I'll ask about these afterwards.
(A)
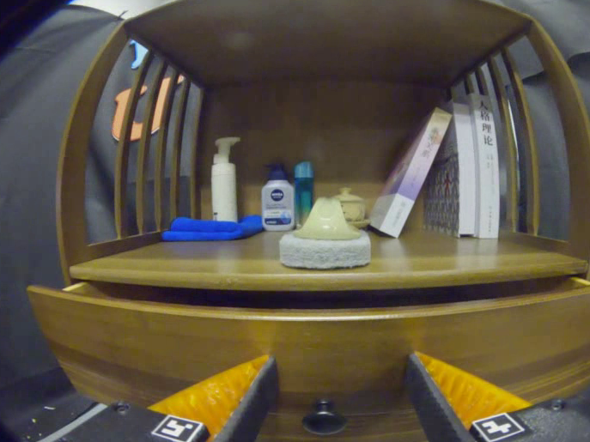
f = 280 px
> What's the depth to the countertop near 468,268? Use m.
0.180 m from the camera.
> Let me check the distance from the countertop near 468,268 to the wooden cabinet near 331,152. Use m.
The distance is about 0.405 m.
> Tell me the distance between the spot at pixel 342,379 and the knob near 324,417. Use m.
Straight line: 0.029 m.
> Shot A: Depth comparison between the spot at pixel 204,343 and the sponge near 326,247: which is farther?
The farther one is the sponge near 326,247.
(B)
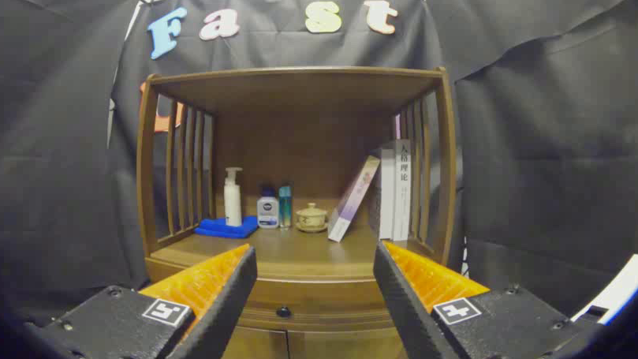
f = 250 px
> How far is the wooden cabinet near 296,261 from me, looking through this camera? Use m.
The depth is 0.466 m.
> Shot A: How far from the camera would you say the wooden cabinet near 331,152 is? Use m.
Approximately 0.529 m.
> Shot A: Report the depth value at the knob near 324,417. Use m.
0.114 m, roughly.
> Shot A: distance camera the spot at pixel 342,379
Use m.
Maybe 0.127 m.
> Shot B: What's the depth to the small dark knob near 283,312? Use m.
The small dark knob near 283,312 sits about 0.381 m away.
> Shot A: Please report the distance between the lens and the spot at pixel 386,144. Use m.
That's 0.514 m.
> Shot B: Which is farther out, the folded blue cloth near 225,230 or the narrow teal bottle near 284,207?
The narrow teal bottle is farther.
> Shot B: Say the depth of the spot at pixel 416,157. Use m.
Around 0.517 m.
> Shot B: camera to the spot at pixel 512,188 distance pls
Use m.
Maybe 0.719 m.
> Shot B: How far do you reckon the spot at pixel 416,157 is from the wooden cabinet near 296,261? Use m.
Close to 0.347 m.
